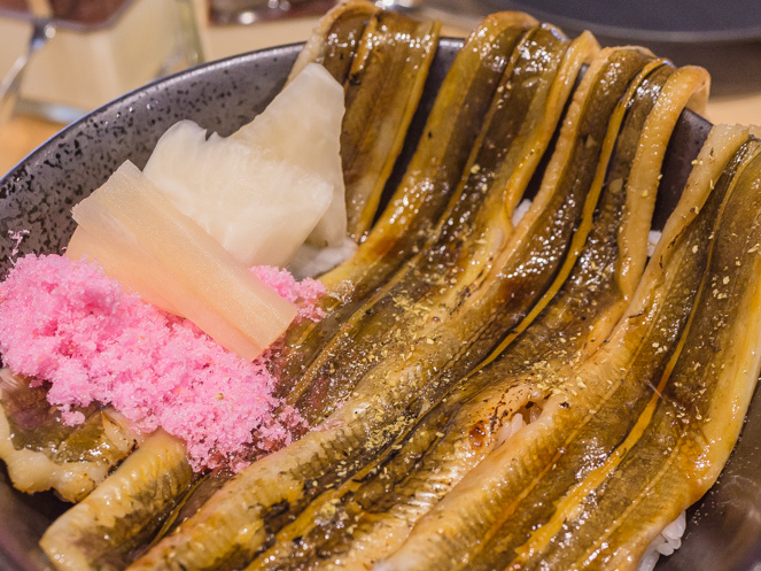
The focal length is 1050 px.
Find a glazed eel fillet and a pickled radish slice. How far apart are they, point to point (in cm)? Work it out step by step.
Glazed eel fillet: pixel (385, 376), depth ≈ 22.5 cm
Pickled radish slice: pixel (176, 263), depth ≈ 22.4 cm
Difference across the image ≈ 5.1 cm
Depth difference = 22.5 − 22.4 = 0.1 cm
Total distance = √(difference across the image² + depth difference²) = √(5.1² + 0.1²) = 5.1 cm
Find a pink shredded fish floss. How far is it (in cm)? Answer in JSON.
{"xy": [142, 359], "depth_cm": 21.6}
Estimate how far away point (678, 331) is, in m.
0.222
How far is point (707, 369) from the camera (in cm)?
21.2
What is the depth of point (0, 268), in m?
0.223
